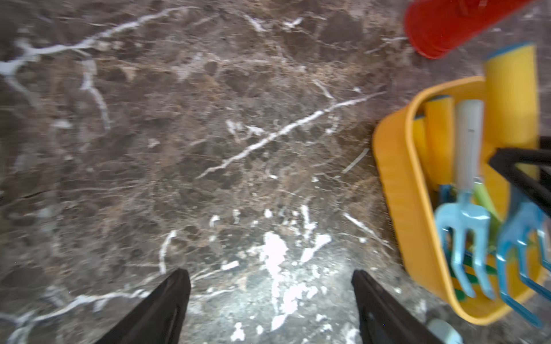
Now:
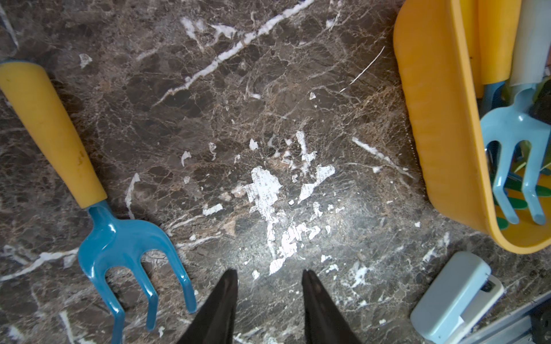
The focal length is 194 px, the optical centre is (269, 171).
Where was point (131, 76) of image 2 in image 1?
[184, 156]
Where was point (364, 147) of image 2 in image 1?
[353, 221]
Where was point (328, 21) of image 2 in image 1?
[327, 129]
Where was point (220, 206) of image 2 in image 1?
[236, 263]
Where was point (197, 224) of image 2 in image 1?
[215, 277]
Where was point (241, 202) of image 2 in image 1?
[254, 260]
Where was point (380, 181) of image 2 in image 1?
[366, 250]
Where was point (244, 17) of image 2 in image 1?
[269, 123]
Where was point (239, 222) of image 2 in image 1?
[250, 278]
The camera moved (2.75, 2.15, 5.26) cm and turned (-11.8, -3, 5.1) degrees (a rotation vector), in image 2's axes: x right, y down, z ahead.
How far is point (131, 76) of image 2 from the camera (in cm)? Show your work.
In image 1: (184, 156)
Lens distortion: small, but non-square pixels can throw off triangulation
Depth by eye: about 15.8 cm
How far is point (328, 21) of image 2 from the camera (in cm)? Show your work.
In image 1: (327, 129)
Lens distortion: small, but non-square pixels can throw off triangulation
Depth by eye: about 17.9 cm
